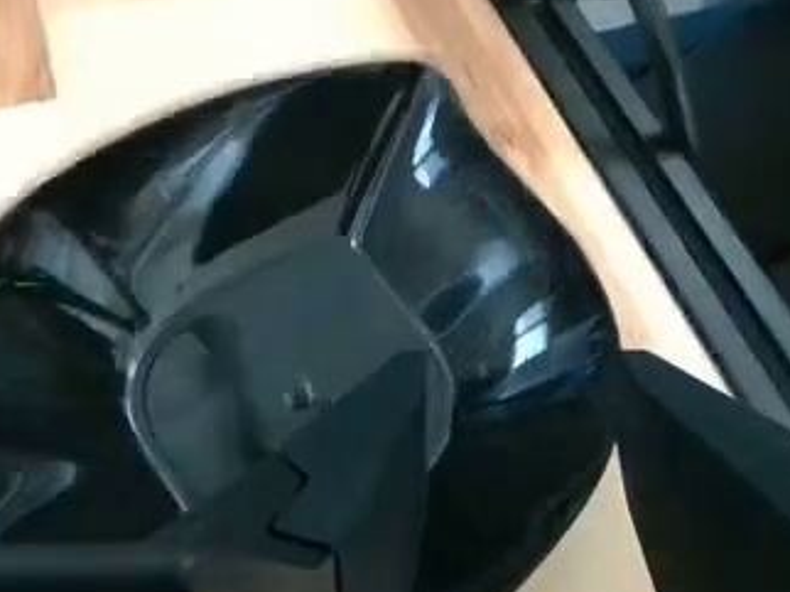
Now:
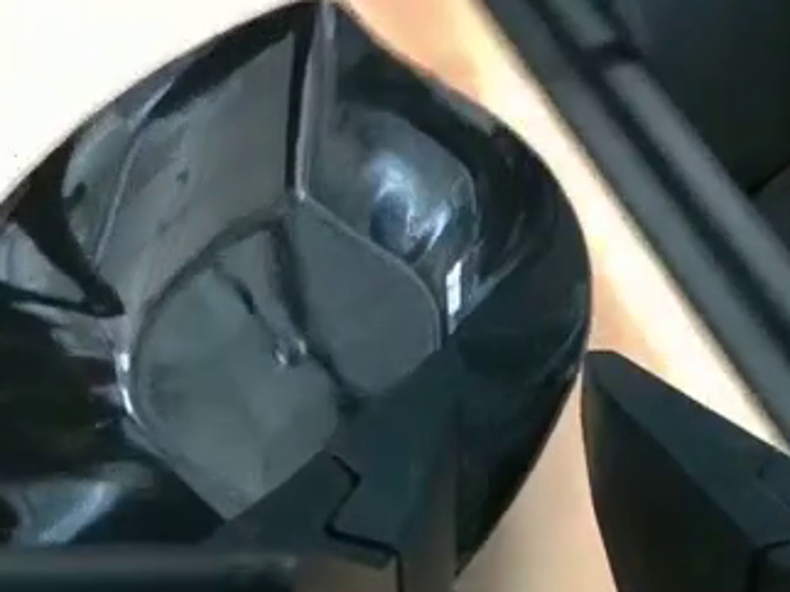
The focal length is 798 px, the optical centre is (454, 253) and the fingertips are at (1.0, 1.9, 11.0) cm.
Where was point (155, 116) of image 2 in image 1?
[227, 141]
